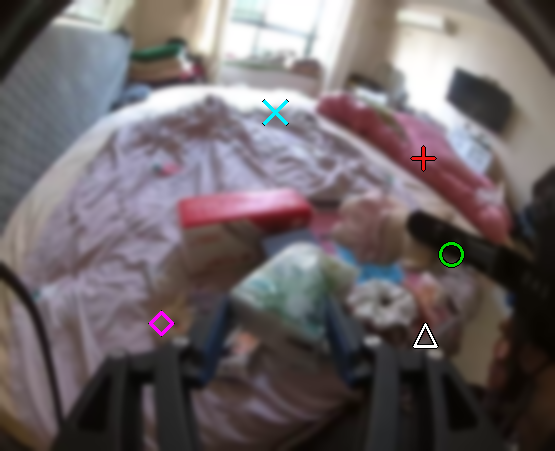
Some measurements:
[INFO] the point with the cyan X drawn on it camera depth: 90.7 cm
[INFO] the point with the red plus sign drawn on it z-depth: 79.1 cm
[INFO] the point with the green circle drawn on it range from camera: 10.4 cm
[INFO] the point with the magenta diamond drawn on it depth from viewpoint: 19.3 cm
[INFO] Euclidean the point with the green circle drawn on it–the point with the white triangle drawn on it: 23.3 cm
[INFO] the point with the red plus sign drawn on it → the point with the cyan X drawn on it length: 69.5 cm
